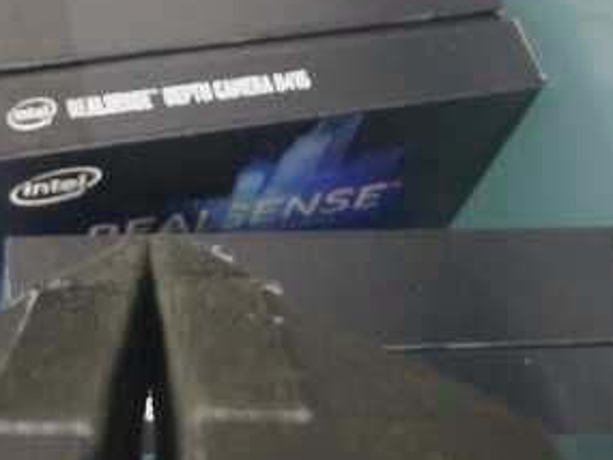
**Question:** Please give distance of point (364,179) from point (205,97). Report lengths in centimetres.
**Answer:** My estimate is 6.1 centimetres.

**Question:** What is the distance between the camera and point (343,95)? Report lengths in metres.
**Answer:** 0.336 metres from the camera.

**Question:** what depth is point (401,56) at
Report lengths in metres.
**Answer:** 0.347 metres or so.

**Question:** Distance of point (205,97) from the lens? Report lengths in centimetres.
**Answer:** About 32.4 centimetres from the camera.

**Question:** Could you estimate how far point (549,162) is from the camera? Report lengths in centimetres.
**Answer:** 37.0 centimetres.

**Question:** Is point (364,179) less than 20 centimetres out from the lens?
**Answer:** no

